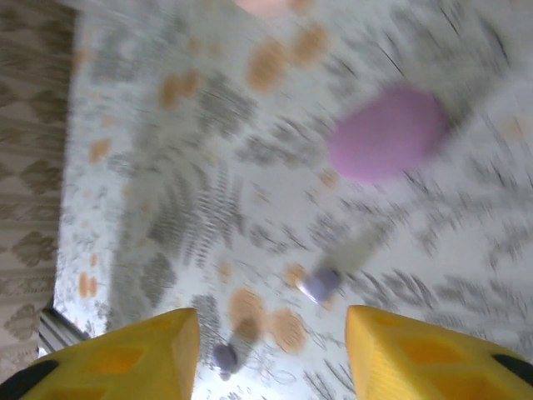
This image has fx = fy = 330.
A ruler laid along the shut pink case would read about 5.7 cm.
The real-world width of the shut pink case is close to 3.9 cm.
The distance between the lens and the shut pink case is 15.7 cm.
